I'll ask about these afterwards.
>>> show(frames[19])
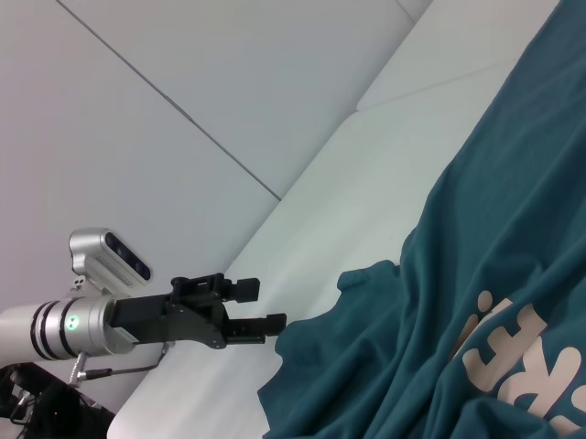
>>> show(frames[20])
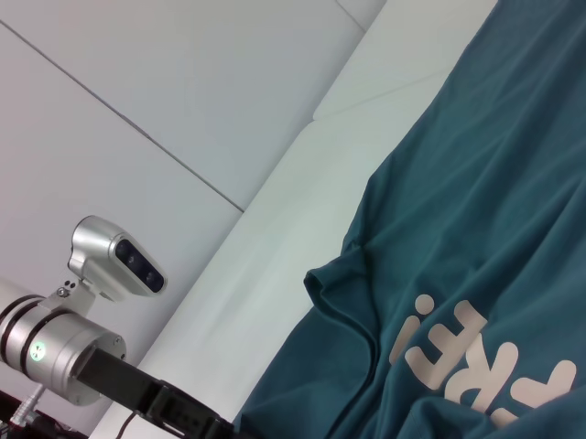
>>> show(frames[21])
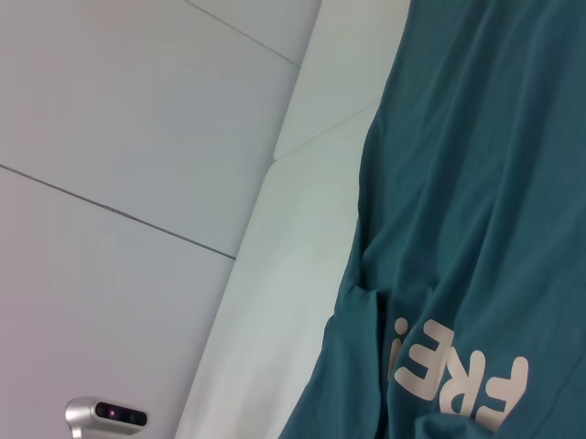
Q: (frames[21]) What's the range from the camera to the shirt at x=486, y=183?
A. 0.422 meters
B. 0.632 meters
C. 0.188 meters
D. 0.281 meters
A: A
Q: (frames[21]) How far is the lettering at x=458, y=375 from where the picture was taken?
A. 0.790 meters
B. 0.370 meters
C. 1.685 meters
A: B
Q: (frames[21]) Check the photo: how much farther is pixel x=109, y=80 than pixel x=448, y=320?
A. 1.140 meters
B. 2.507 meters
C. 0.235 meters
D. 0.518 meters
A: D
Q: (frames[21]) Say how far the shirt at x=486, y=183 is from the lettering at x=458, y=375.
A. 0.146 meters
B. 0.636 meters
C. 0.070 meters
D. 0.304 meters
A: A
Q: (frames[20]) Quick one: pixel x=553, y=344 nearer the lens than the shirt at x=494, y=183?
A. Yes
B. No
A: A
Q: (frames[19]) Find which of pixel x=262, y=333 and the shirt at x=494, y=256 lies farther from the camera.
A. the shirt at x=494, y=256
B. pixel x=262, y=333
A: B
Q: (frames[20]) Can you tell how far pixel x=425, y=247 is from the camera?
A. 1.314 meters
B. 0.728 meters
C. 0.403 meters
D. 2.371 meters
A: C
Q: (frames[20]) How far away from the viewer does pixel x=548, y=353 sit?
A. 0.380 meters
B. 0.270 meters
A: B
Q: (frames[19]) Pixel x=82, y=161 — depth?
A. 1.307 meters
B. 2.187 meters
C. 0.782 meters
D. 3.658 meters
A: C
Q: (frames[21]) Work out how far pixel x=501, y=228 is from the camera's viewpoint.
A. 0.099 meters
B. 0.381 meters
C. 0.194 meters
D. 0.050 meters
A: B
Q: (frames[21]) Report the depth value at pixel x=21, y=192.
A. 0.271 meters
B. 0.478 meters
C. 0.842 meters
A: C
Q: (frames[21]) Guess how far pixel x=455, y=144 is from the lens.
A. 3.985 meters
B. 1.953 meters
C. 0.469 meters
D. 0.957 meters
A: C
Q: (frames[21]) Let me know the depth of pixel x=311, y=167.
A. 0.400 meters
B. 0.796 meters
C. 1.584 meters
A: B
